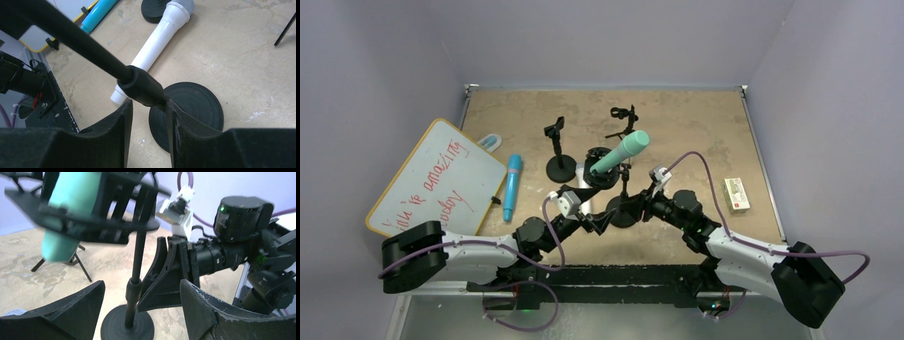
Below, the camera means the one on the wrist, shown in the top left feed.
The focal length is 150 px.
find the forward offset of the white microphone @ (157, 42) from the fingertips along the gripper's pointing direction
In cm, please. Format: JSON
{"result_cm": 14.5}

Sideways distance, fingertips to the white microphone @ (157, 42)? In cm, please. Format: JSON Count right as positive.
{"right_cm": 1.3}

